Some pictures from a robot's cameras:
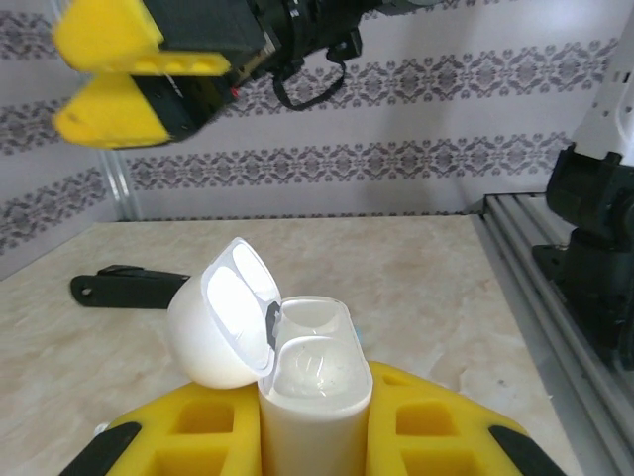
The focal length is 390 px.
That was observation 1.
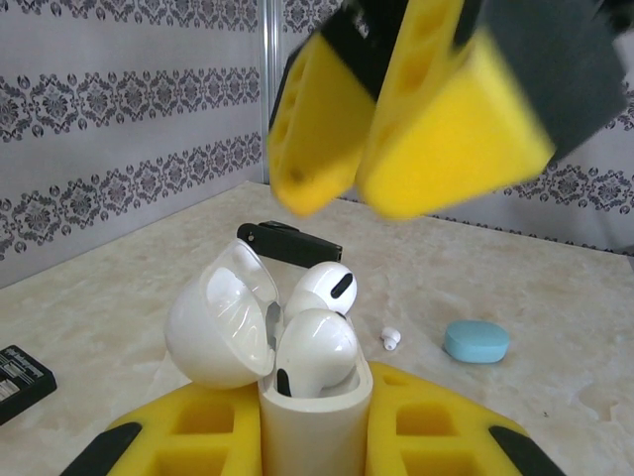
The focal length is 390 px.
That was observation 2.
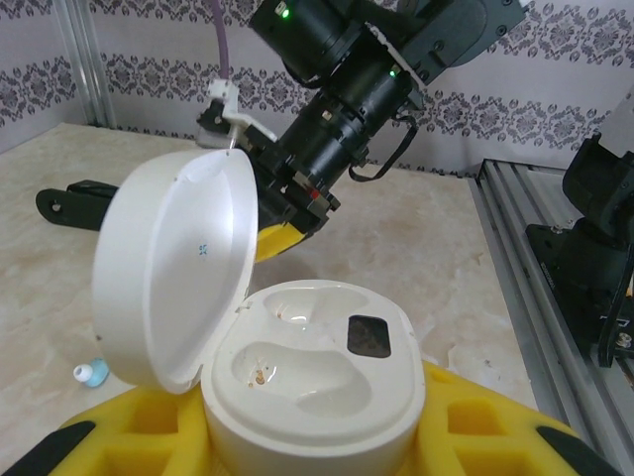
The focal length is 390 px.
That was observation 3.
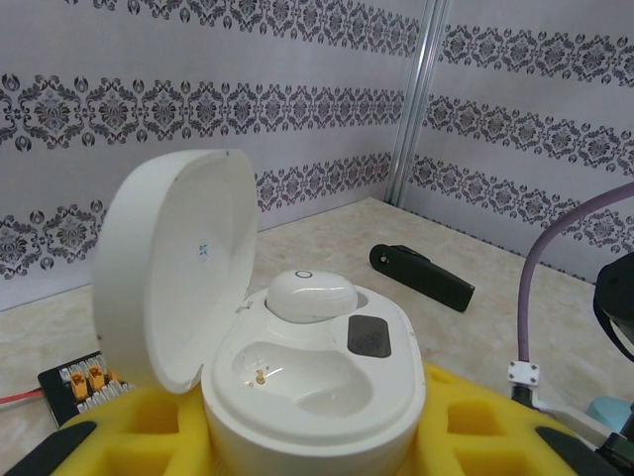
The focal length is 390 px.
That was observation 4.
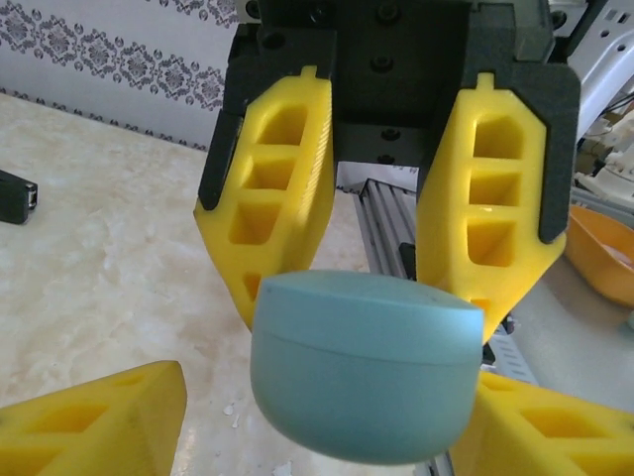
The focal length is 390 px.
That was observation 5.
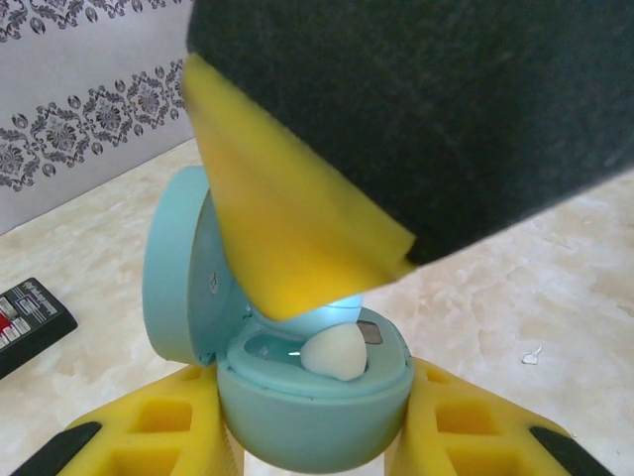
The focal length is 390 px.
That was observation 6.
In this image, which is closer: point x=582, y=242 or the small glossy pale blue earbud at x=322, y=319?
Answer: the small glossy pale blue earbud at x=322, y=319
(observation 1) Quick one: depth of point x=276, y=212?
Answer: ~31.2 inches
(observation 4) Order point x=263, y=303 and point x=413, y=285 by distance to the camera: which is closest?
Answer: point x=263, y=303
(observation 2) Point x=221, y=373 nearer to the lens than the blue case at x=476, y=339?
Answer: yes
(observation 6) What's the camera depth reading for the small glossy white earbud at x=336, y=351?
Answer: ~2.6 inches
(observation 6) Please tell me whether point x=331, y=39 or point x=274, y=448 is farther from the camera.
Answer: point x=274, y=448
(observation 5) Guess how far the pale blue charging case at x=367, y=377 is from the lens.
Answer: ~2.1 inches
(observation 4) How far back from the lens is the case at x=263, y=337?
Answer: ~3.0 inches
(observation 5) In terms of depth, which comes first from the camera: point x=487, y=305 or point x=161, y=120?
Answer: point x=487, y=305
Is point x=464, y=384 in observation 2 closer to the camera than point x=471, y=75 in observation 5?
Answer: no
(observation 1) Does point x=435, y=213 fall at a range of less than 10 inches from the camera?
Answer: no
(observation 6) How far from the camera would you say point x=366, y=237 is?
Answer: ~1.4 inches
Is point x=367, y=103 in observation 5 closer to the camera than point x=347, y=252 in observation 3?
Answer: yes
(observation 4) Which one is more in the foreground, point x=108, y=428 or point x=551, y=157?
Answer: point x=108, y=428
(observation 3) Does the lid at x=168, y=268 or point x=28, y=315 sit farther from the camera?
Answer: point x=28, y=315
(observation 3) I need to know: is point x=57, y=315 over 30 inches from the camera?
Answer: no
